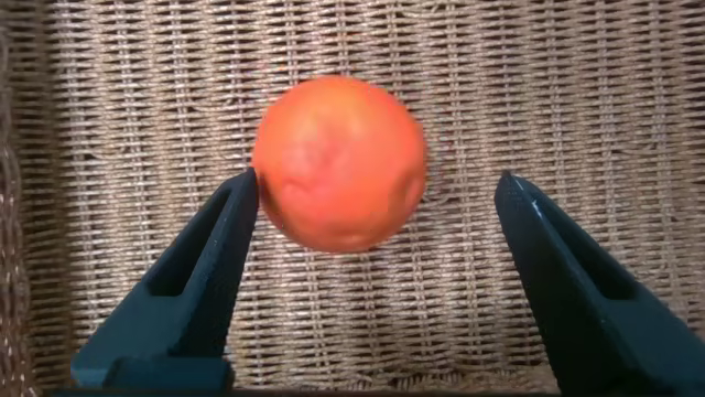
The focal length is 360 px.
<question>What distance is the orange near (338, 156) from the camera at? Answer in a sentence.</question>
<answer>In this image, the depth of the orange near (338, 156) is roughly 4.8 in.</answer>
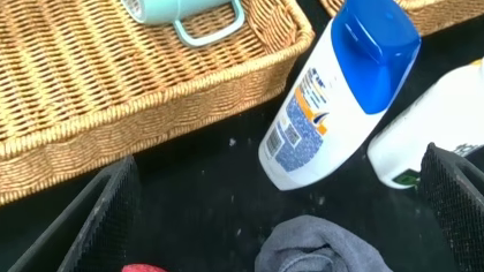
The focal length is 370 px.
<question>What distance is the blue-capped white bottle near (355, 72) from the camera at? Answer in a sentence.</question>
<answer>In this image, the depth of the blue-capped white bottle near (355, 72) is roughly 7.4 in.</answer>
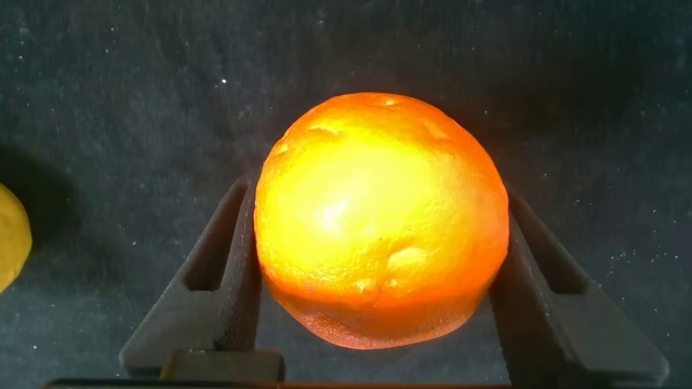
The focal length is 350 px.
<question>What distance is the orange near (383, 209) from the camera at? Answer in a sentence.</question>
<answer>In this image, the depth of the orange near (383, 209) is roughly 3.0 in.</answer>
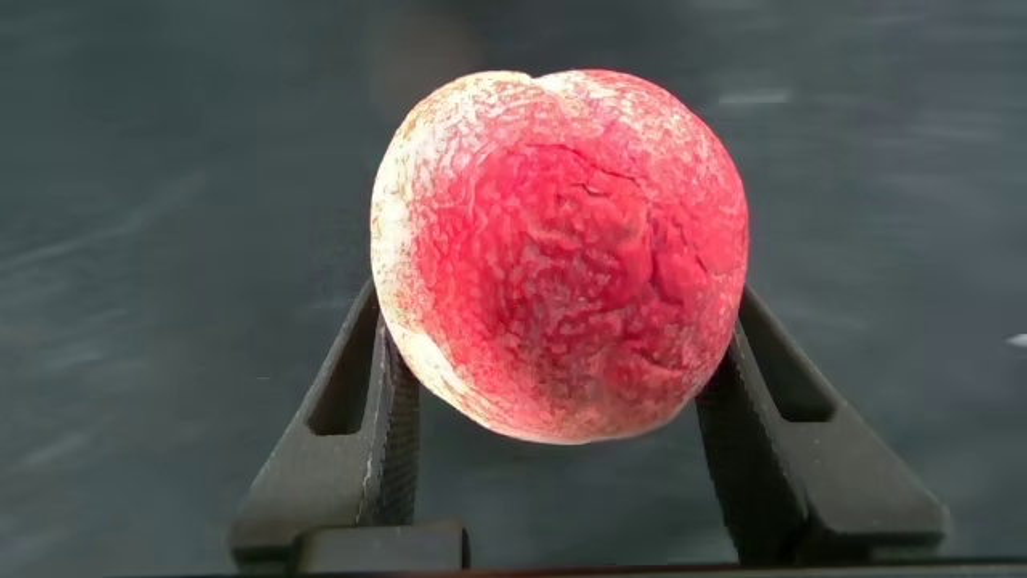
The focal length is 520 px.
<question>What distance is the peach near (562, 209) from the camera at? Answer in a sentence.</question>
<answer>In this image, the depth of the peach near (562, 209) is roughly 2.5 in.</answer>
